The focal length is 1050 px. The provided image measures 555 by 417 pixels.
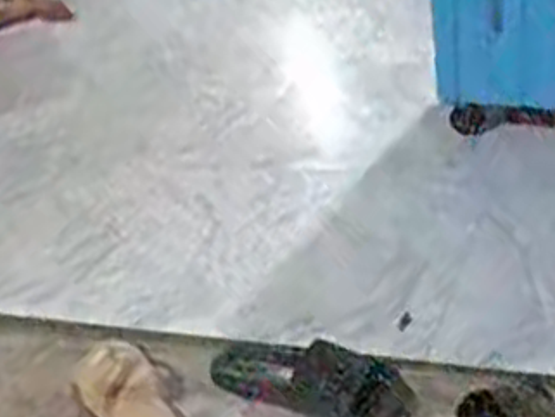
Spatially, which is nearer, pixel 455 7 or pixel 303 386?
pixel 303 386

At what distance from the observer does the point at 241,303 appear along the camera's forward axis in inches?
66.06

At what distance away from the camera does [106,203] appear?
6.194ft

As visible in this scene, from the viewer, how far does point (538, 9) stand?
1.823m

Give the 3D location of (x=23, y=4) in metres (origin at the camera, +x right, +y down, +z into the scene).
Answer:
(-0.648, -0.522, 2.827)

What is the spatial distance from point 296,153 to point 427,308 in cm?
55.3

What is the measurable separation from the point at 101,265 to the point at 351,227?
1.380 ft

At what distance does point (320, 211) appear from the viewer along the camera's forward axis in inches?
73.18

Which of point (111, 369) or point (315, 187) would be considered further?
point (315, 187)

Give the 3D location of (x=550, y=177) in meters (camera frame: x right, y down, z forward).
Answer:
(0.476, -0.055, 1.805)

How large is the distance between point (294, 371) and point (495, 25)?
79.2 cm

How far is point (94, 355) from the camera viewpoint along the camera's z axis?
155.6cm

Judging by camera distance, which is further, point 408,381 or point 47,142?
point 47,142

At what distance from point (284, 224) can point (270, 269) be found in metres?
0.125

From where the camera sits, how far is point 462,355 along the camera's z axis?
4.670ft

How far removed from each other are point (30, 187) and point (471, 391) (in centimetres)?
99.5

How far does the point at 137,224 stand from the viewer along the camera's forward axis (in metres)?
1.850

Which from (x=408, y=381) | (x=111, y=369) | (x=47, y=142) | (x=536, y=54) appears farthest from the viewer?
(x=47, y=142)

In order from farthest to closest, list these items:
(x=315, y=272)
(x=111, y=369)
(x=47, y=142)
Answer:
(x=47, y=142), (x=315, y=272), (x=111, y=369)

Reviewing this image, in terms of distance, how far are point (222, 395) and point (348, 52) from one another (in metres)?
1.441

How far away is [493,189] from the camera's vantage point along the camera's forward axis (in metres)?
1.802

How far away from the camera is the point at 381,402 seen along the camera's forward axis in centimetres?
130.9

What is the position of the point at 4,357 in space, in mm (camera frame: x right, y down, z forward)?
(-404, 223, 1609)
